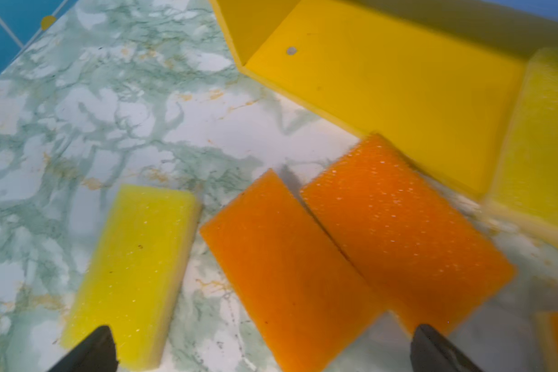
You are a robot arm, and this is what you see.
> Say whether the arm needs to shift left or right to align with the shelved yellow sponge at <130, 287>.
left
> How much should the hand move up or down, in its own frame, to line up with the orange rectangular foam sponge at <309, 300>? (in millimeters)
down: 63mm
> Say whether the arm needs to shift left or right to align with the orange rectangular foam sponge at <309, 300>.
right
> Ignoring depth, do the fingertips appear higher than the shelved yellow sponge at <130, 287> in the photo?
no
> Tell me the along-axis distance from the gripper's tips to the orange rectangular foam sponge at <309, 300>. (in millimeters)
72mm
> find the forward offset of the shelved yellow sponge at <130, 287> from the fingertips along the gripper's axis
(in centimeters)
9.7cm
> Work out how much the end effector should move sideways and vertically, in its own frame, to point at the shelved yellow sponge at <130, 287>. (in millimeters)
left: 88mm and down: 80mm
